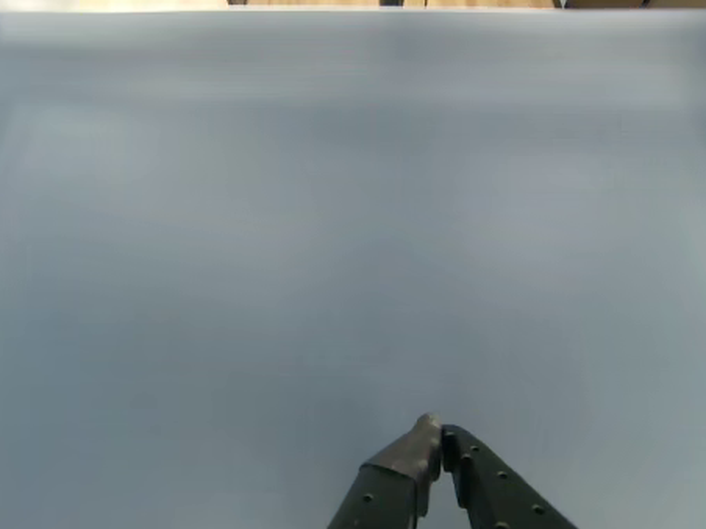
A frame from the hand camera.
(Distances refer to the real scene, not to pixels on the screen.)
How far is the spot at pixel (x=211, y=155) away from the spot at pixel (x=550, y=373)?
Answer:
26.1 cm
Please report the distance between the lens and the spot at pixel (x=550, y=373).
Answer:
20.7 cm
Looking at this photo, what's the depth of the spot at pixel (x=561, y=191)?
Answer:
25.5 cm
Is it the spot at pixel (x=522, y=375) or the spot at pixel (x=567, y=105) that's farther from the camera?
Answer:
the spot at pixel (x=567, y=105)
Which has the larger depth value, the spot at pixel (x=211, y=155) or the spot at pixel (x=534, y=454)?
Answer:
the spot at pixel (x=211, y=155)
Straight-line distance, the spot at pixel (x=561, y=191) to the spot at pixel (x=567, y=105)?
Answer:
7.7 cm
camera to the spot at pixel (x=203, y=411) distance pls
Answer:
20.8 cm
